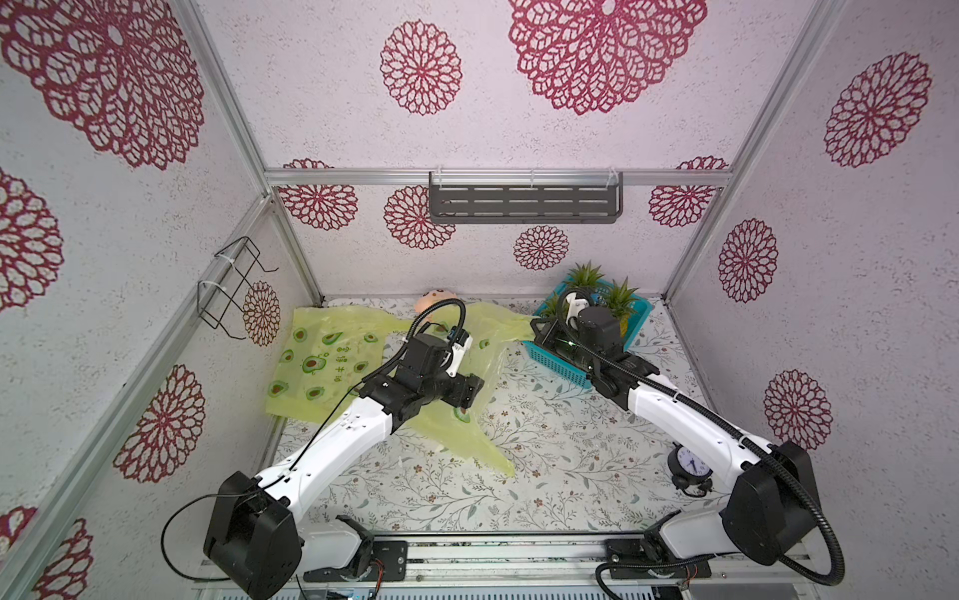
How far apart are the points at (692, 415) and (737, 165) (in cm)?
75.8
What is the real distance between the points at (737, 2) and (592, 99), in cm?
28.8
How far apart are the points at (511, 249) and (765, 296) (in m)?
0.665
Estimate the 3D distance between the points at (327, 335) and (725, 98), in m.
1.177
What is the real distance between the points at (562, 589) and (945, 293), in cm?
78.2
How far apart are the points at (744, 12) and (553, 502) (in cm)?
106.0
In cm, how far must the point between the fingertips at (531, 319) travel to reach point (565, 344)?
13.3
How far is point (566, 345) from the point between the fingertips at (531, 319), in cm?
13.5
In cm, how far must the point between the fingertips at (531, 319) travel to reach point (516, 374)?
27.8
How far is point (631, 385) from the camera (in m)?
0.567
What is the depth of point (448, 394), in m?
0.712
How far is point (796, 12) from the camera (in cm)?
71.6
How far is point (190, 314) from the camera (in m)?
0.691
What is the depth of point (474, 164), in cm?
94.4
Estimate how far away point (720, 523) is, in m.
0.508
